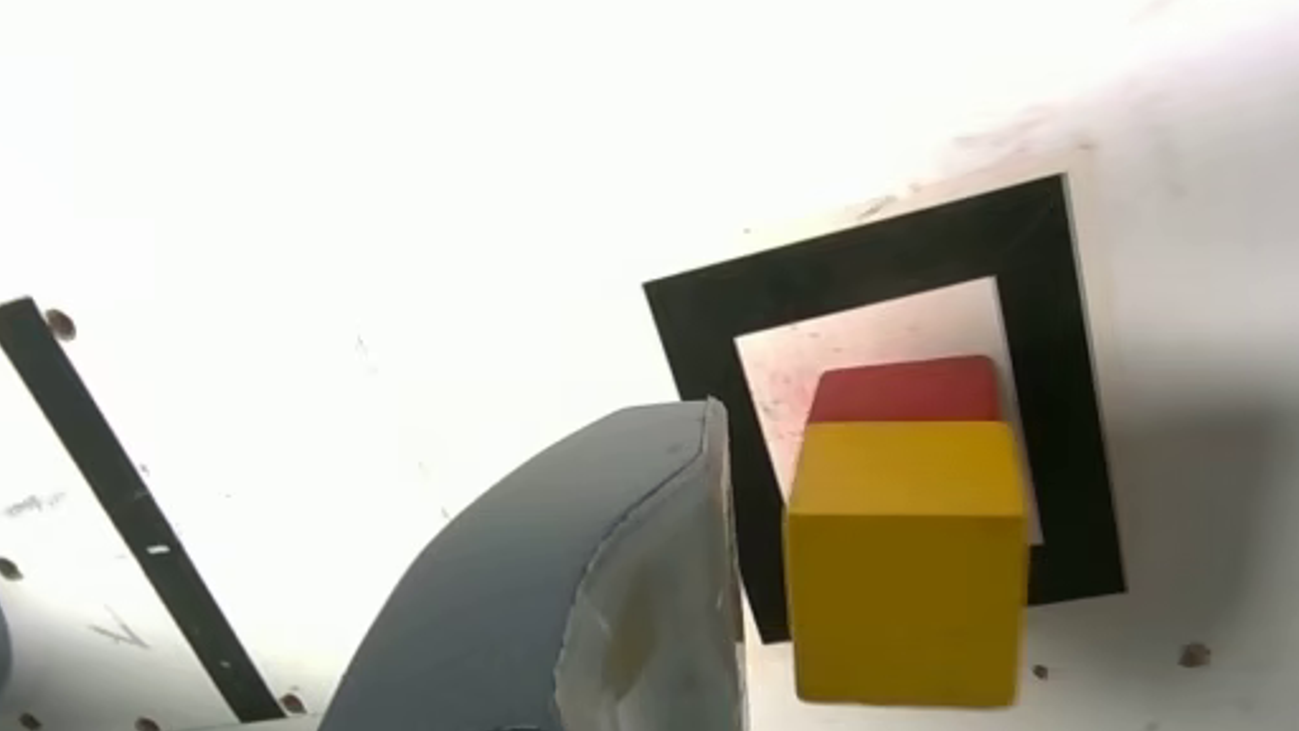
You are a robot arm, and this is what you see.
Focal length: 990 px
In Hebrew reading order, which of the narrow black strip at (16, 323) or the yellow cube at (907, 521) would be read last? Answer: the narrow black strip
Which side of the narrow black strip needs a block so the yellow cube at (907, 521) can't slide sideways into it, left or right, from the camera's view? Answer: right
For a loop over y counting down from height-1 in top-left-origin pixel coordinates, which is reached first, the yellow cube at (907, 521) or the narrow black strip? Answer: the yellow cube
